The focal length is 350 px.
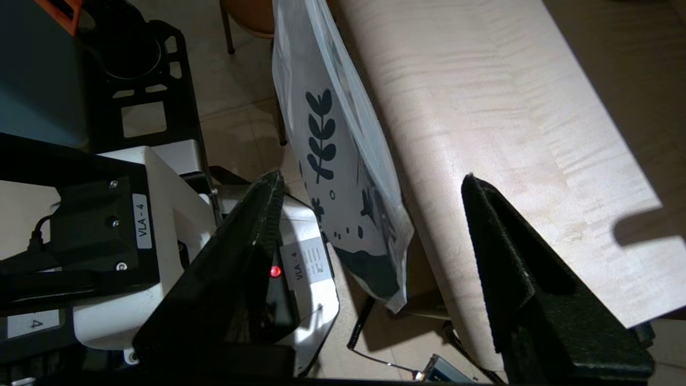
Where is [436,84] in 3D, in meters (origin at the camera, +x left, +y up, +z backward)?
(-0.095, 0.110, -0.351)

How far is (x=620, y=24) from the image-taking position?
387 mm

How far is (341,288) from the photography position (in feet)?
3.325

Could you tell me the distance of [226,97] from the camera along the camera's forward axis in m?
1.237

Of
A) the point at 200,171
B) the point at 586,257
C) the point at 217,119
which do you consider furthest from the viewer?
the point at 217,119

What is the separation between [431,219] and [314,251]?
0.502 m

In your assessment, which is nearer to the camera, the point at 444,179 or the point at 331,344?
the point at 444,179

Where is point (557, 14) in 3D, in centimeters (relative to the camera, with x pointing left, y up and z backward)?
(-24.0, 20.0, -38.5)

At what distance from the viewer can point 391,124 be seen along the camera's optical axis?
0.360 meters

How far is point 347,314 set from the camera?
3.250 ft

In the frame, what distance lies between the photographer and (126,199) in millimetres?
240

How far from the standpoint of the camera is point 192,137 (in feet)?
1.714

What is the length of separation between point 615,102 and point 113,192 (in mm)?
465

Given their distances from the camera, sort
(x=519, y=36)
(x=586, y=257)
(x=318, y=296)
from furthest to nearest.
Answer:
(x=318, y=296)
(x=519, y=36)
(x=586, y=257)

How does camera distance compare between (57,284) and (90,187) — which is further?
(90,187)

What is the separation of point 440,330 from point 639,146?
0.766 meters

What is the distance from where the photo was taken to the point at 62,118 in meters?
0.980

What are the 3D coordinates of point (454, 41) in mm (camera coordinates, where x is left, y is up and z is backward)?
(-117, 160, -367)

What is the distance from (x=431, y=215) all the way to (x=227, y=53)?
1.221 m

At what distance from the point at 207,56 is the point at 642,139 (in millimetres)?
1324

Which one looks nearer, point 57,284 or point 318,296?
point 57,284

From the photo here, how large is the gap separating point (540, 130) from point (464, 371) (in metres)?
0.820

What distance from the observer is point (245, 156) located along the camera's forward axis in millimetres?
1170
